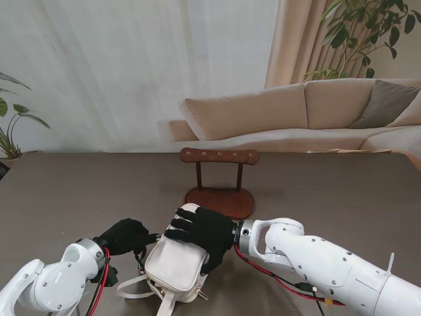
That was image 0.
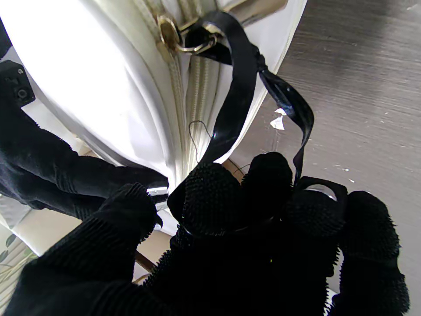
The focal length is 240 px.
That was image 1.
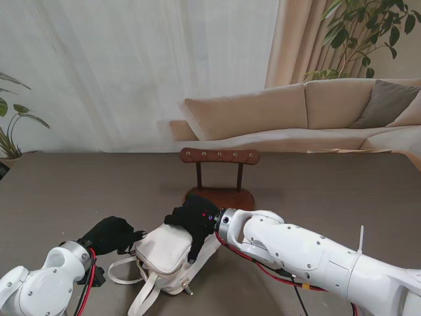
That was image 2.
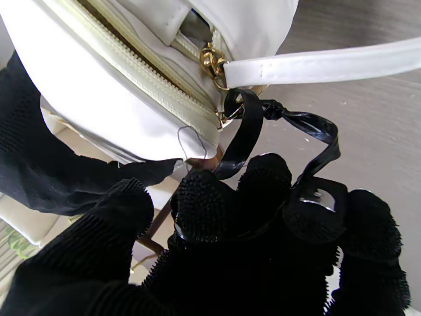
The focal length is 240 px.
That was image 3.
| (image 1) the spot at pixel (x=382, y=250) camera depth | 0.091 meters |
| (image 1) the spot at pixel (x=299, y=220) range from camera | 0.095 meters |
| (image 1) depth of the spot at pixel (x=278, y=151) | 0.227 meters |
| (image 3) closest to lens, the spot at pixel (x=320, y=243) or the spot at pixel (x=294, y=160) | the spot at pixel (x=320, y=243) |
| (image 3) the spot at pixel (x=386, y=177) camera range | 0.199 meters |
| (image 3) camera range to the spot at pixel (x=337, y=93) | 0.165 meters |
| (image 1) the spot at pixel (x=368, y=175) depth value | 0.179 meters |
